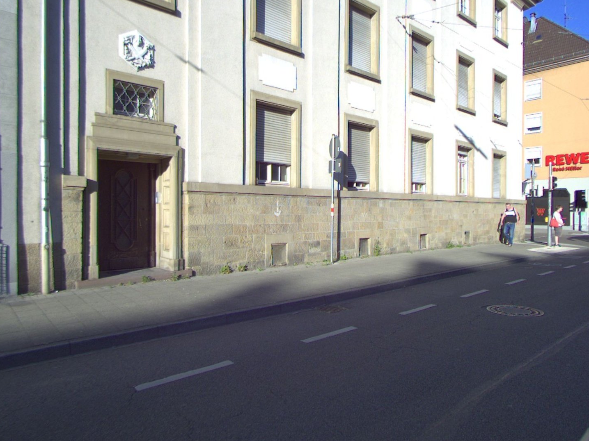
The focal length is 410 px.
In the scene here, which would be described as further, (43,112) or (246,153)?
(246,153)

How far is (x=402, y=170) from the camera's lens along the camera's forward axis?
519 inches

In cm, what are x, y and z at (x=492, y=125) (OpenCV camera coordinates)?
(849, -392, 1753)

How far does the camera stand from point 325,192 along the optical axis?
10743 millimetres

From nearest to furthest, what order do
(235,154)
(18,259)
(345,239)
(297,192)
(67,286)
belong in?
1. (18,259)
2. (67,286)
3. (235,154)
4. (297,192)
5. (345,239)

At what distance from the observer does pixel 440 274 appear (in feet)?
31.6

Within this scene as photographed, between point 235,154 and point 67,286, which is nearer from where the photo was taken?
point 67,286

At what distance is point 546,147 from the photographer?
34.1m

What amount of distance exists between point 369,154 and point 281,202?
4029 mm

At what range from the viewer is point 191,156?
8.33 metres

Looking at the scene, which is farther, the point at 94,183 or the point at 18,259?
the point at 94,183

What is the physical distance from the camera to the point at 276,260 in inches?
389

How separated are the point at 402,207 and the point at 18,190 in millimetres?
10395

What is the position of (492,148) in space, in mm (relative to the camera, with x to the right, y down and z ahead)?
(8494, -2994, 17566)

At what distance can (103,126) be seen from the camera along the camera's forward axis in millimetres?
7196

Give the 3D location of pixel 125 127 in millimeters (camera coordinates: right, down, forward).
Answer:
(-3124, -1662, 7439)

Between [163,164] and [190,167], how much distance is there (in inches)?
24.4

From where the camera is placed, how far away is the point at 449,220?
15.2 m

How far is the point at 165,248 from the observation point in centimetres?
846

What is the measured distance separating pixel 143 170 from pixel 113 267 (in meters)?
1.99

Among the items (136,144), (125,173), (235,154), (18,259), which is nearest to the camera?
(18,259)

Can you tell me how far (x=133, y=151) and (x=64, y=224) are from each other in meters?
1.75

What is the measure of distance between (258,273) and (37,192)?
14.0ft
